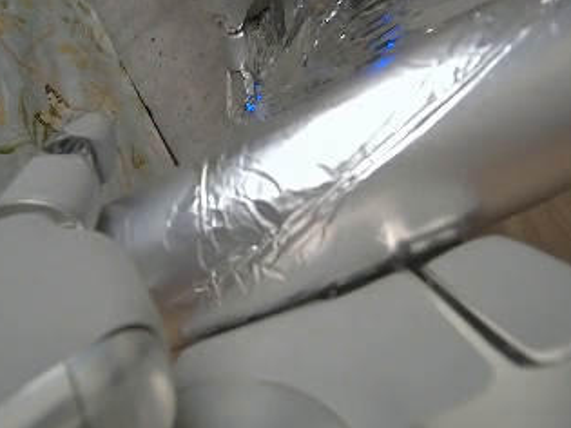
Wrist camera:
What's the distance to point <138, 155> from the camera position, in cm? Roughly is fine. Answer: The camera is 80 cm from point <138, 155>.
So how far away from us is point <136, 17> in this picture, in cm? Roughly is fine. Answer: It's 89 cm away.
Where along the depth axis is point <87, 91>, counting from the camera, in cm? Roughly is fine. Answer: 72 cm, roughly.
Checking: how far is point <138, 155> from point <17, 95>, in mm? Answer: Roughly 264 mm in a straight line.
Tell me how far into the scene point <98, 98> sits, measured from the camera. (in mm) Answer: Around 746 mm.
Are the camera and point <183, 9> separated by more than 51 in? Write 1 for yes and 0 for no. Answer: 0
